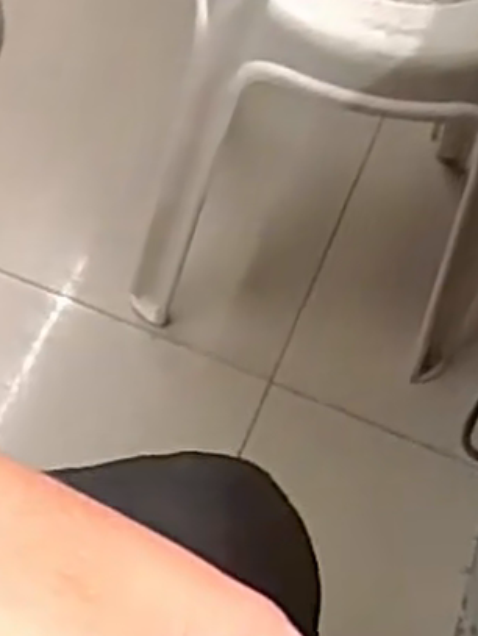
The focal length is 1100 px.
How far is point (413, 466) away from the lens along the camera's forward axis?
1.141m

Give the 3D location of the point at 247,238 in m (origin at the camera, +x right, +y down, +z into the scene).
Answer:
(0.008, -0.091, 1.266)

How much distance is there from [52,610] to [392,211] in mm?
1133

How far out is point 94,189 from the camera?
4.032ft

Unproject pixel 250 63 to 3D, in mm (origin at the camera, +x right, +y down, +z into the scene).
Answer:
(8, -202, 883)

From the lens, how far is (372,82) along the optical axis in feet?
2.828

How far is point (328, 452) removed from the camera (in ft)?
3.789

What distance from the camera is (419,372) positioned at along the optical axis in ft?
3.938

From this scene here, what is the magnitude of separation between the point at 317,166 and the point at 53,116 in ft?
1.048

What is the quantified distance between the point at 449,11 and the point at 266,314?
452mm

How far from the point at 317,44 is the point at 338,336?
441 millimetres

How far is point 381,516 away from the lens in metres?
1.118

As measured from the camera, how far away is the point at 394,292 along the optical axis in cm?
123.5

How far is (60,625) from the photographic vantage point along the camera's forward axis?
0.587 ft

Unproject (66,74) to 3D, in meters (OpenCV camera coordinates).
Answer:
(-0.215, -0.303, 1.360)

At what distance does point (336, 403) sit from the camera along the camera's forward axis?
1.184 meters
